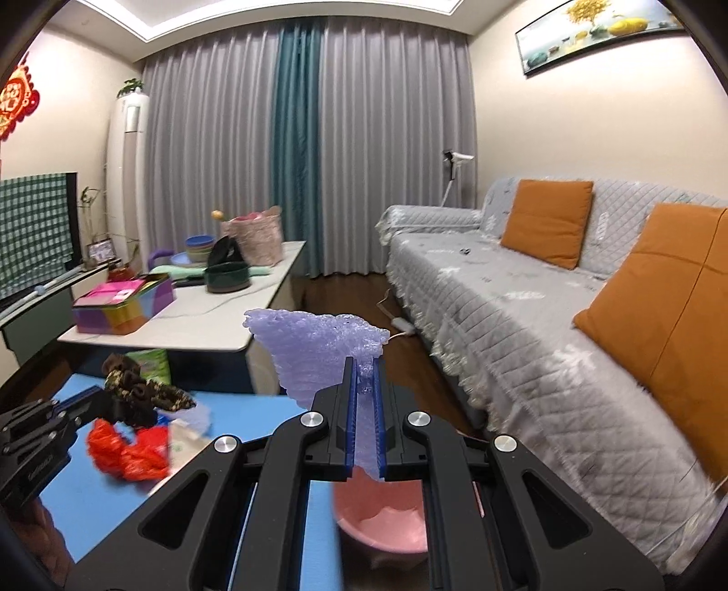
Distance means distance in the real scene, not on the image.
Query: how far pixel (511,187) from pixel (308,424)
Say it as you would aloud.
Result: One hundred eighty-one centimetres
Query: how far pixel (440,151) from pixel (166,231)
Say it as you would aloud.
Result: Two hundred forty-eight centimetres
Query: how far pixel (337,220) from pixel (416,187)
Say it as you would aloud.
Result: Seventy-one centimetres
Query: farther from camera: pixel (511,187) or pixel (416,187)?
Result: Pixel (416,187)
Query: Need depth of pixel (166,231) from the camera. Say it as you would aloud.
Result: One hundred ninety-eight centimetres
Query: Between pixel (440,151) and pixel (308,424), what's closest to the camera?
Result: Pixel (308,424)
Query: For this image, is pixel (337,220) less than 300 centimetres away from the camera? True or false?
Result: True
